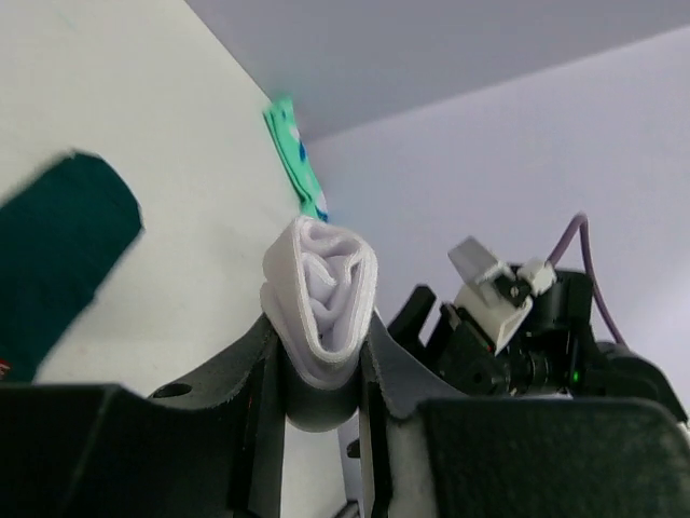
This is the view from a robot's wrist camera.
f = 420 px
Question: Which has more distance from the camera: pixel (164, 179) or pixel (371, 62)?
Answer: Pixel (371, 62).

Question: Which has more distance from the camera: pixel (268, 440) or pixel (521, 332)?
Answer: Pixel (521, 332).

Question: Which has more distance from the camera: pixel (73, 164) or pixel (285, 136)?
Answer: Pixel (285, 136).

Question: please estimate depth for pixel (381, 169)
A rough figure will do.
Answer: Approx. 850 millimeters.

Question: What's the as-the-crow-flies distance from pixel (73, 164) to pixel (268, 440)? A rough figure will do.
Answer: Approx. 312 millimeters.

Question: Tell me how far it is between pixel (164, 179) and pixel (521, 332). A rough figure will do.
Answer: Approx. 370 millimeters.

